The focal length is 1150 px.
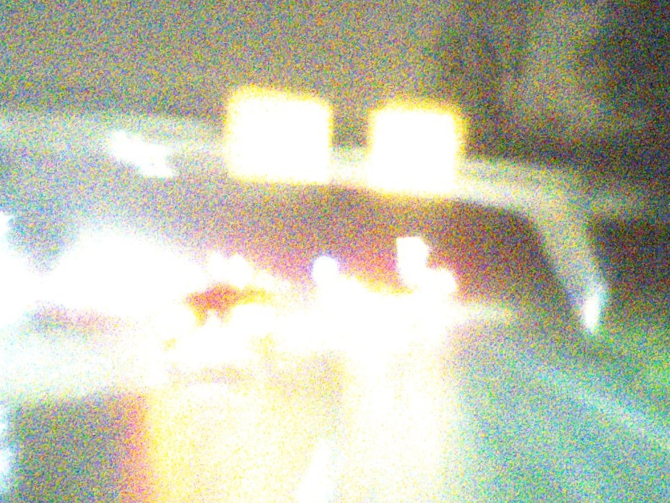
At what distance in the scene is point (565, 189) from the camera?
2006 inches

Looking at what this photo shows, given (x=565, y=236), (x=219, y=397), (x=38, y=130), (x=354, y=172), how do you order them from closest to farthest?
(x=219, y=397) → (x=38, y=130) → (x=354, y=172) → (x=565, y=236)

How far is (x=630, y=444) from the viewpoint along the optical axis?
10.9 meters

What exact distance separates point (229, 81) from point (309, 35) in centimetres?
343

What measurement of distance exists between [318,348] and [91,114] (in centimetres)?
1170

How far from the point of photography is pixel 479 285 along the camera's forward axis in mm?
46450

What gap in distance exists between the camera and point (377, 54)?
45391 millimetres

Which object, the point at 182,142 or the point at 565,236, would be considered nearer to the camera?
the point at 182,142

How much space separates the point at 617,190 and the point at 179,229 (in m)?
20.2

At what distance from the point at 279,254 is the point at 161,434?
3320 centimetres

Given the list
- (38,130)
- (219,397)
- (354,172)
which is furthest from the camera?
(354,172)

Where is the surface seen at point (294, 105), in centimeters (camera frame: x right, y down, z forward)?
(-150, -532, 4487)

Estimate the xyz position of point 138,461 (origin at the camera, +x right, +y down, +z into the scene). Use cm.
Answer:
(-164, 169, 992)

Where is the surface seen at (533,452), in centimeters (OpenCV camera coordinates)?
(182, 175, 1041)

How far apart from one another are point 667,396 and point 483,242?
3036 cm

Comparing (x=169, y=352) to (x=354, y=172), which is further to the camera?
(x=354, y=172)

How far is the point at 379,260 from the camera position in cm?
4539

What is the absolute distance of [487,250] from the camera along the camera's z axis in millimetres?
46340

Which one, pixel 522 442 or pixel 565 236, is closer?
pixel 522 442

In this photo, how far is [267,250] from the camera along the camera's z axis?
147ft

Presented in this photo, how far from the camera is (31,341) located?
29608 mm

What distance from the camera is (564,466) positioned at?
9.75 m

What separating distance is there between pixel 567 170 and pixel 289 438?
52.5ft
